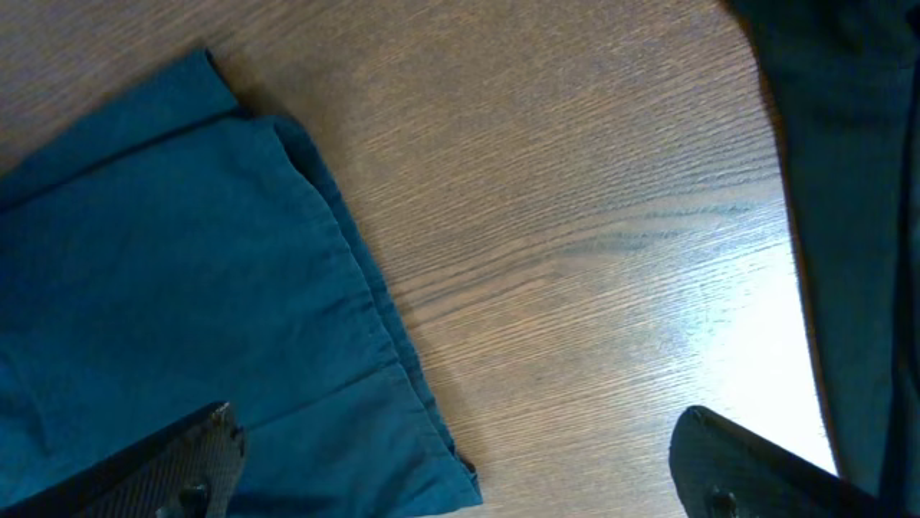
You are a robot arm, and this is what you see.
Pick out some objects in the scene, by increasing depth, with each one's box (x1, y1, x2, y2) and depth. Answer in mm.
1. dark green fabric: [733, 0, 920, 512], 200 mm
2. dark teal cloth: [0, 52, 480, 517], 284 mm

